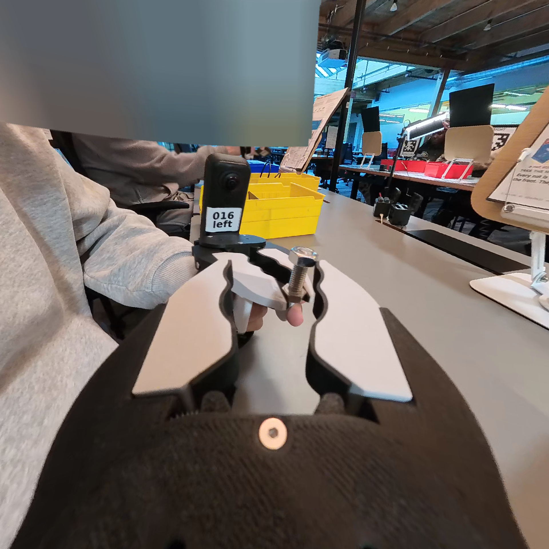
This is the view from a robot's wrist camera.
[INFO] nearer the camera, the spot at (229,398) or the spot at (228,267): The spot at (228,267).
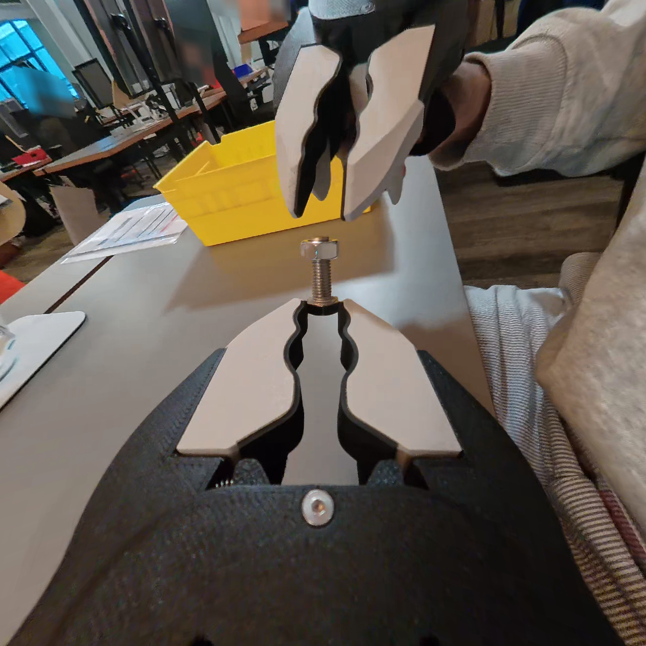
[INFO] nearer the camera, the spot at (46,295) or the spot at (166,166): The spot at (46,295).
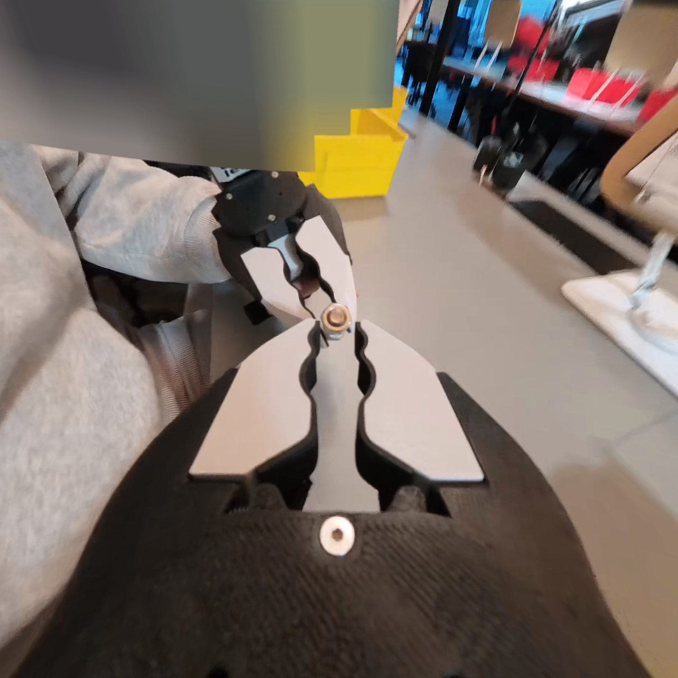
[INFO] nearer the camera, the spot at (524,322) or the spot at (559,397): The spot at (559,397).
